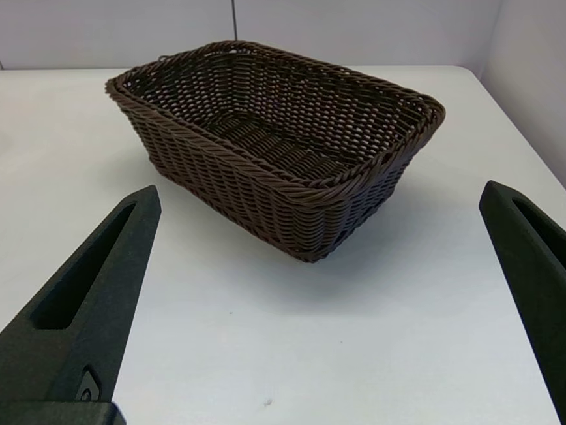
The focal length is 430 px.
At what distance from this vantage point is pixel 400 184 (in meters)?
0.486

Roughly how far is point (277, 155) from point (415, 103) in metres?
0.166

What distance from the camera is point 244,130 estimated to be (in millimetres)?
540

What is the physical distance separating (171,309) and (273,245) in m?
0.110

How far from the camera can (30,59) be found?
71.2 centimetres

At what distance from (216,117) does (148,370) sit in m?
0.350

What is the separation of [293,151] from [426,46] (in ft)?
1.234

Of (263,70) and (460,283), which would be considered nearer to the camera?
(460,283)

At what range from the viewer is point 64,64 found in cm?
72.2

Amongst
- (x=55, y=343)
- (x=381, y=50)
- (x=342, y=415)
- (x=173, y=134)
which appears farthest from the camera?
(x=381, y=50)

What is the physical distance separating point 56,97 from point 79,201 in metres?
0.304

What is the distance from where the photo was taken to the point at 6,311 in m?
0.330

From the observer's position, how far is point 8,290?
34.6cm

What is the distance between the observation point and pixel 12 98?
0.649 metres

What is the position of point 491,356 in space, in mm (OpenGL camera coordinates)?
(158, -108, -320)

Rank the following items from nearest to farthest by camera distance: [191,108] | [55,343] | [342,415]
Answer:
[55,343]
[342,415]
[191,108]

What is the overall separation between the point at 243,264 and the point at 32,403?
0.326 metres

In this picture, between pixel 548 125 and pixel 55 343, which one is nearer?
pixel 55 343

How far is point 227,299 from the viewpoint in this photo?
0.352 metres

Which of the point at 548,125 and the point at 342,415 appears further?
the point at 548,125

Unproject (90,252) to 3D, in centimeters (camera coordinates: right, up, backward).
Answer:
(-4.5, -0.9, -9.3)

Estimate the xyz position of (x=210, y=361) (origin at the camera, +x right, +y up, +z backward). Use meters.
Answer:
(-0.054, -0.111, -0.306)

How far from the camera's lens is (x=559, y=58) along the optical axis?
55.0cm
